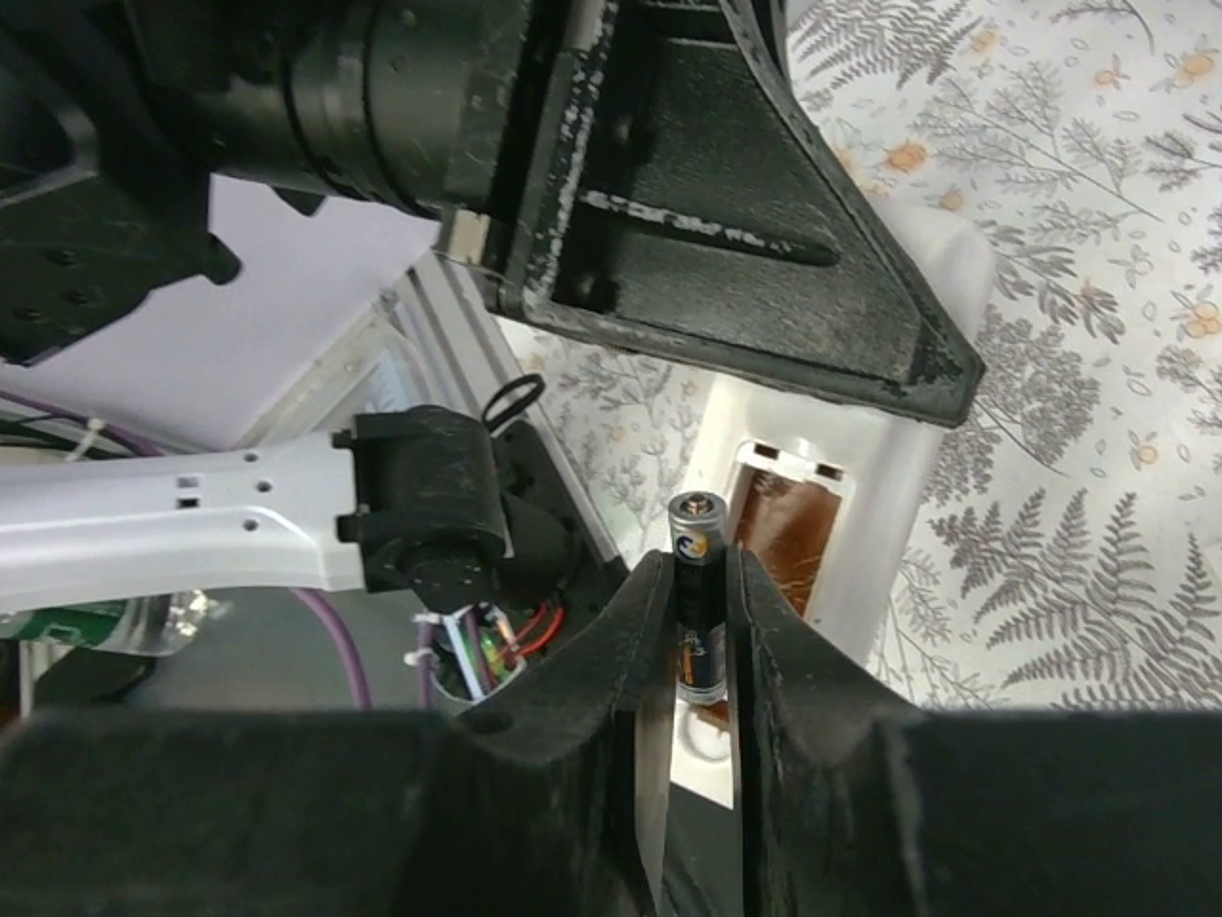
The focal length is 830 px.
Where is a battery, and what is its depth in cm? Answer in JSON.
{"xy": [694, 507], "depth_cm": 14.1}
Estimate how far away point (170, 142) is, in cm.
20.0
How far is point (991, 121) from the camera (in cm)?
45.3
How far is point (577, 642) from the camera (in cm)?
9.9
